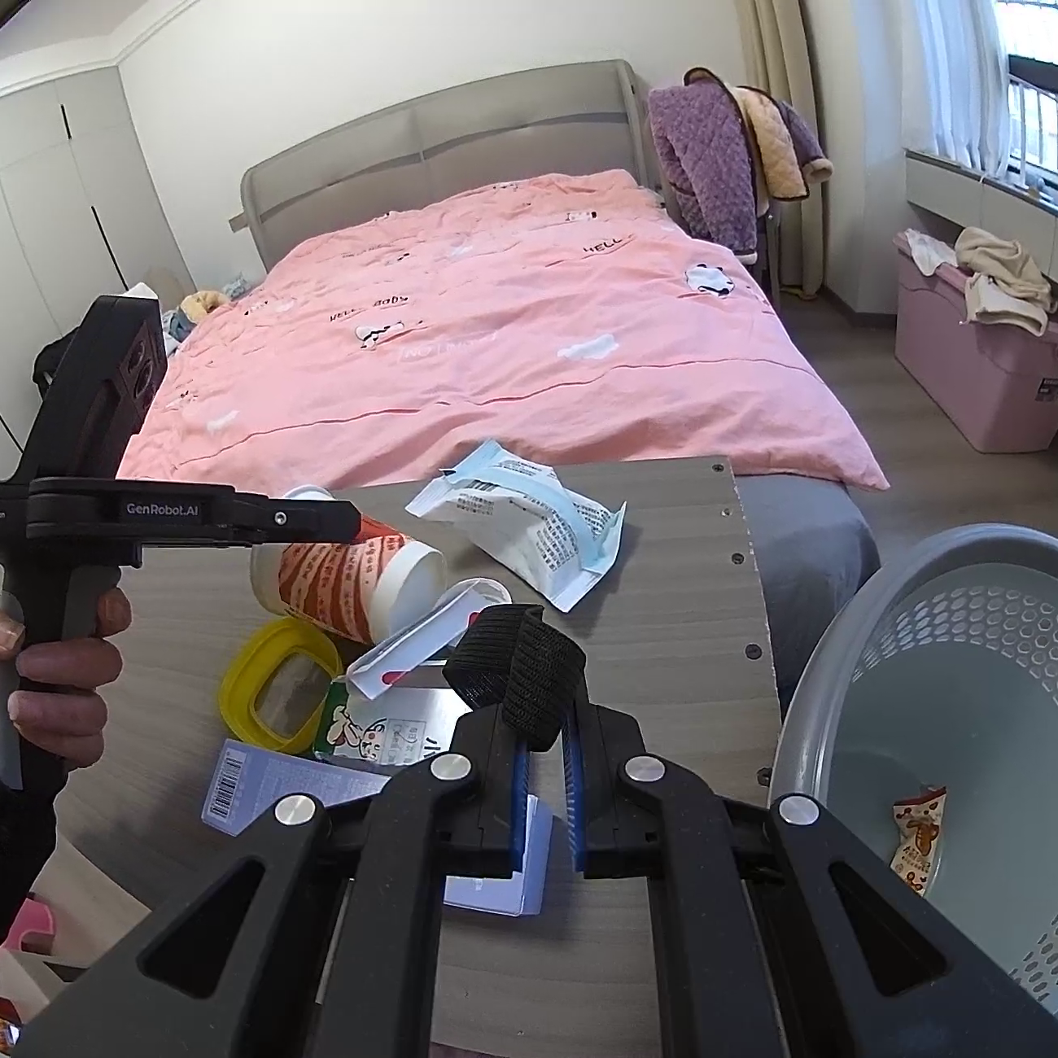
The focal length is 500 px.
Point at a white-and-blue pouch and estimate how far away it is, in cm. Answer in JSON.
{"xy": [538, 522], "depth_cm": 24.3}
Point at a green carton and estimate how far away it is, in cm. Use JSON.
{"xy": [351, 725], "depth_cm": 18.8}
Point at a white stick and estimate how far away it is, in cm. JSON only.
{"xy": [424, 636], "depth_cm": 20.8}
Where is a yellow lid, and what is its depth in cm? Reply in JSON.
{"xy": [241, 692], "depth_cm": 22.8}
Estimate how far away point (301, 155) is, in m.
1.573
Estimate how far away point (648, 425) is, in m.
0.463
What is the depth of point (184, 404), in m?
0.832
